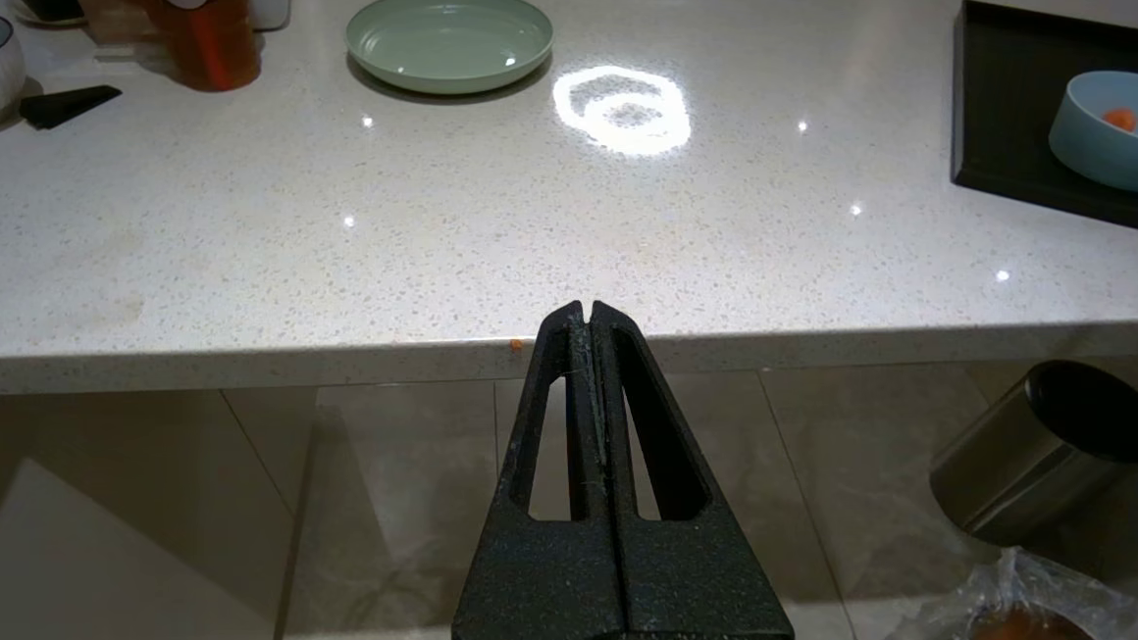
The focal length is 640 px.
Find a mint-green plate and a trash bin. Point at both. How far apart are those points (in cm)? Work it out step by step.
Mint-green plate: pixel (438, 43), depth ≈ 63.5 cm
Trash bin: pixel (1065, 433), depth ≈ 103.6 cm
Offset in the image plane ≈ 105.8 cm
Depth offset = 103.6 − 63.5 = 40.1 cm
Distance = √(offset in the image plane² + depth offset²) = √(105.8² + 40.1²) = 113.1 cm
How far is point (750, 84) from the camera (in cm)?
61.5
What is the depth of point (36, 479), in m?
0.49
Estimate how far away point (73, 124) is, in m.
0.54
